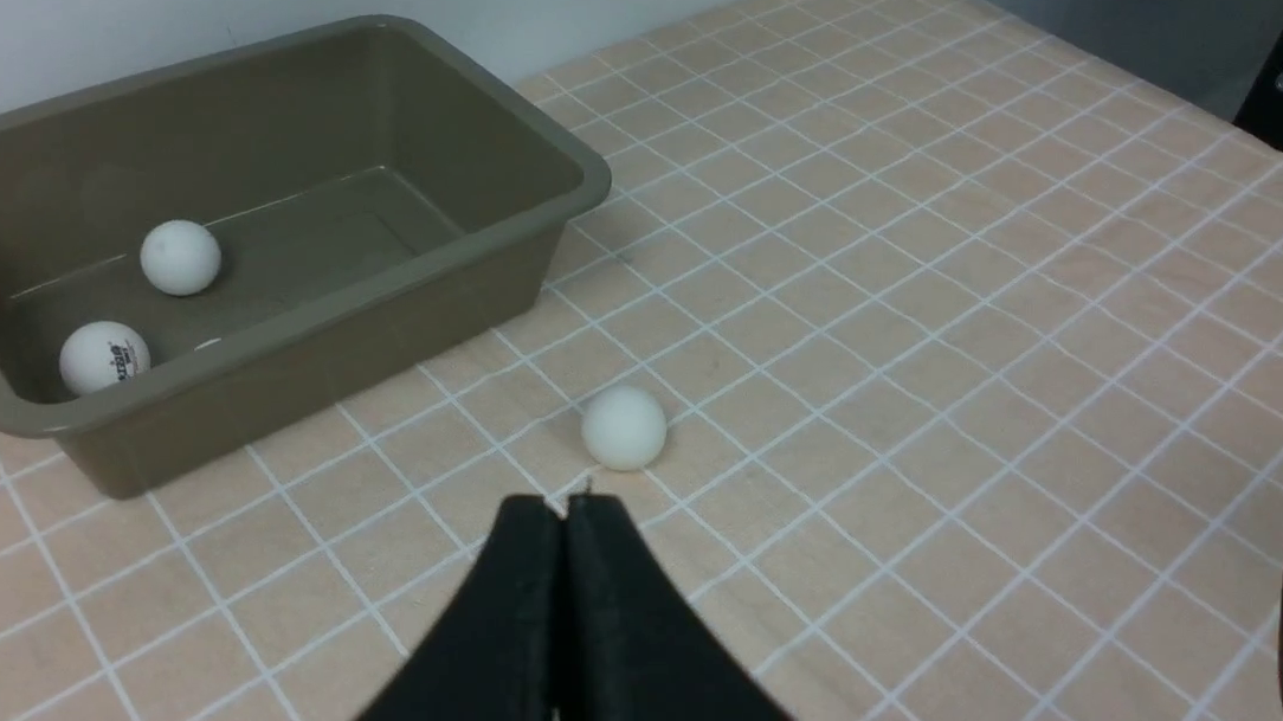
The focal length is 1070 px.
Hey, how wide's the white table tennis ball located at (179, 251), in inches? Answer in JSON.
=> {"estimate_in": 1.6}
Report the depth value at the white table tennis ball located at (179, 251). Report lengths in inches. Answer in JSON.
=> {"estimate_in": 22.7}
